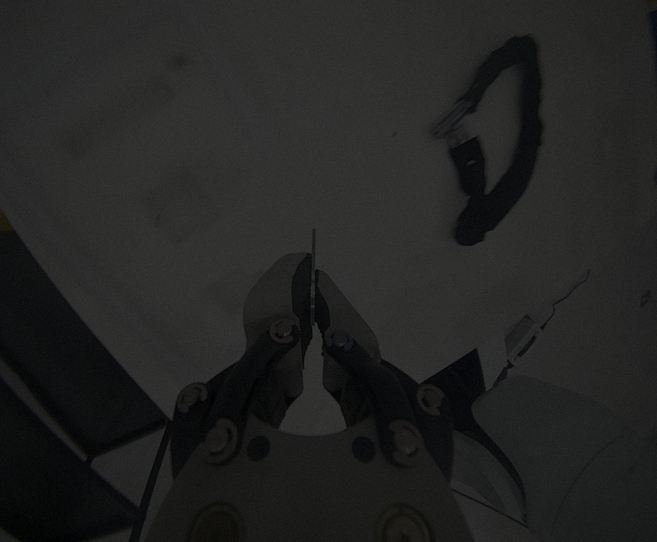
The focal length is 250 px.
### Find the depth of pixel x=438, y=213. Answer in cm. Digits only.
30.9

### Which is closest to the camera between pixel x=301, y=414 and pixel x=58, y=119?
pixel x=58, y=119

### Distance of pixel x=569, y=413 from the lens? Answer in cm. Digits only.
34.8

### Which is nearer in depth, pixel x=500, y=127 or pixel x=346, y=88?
pixel x=346, y=88

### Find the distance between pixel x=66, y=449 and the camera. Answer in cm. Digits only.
48.2

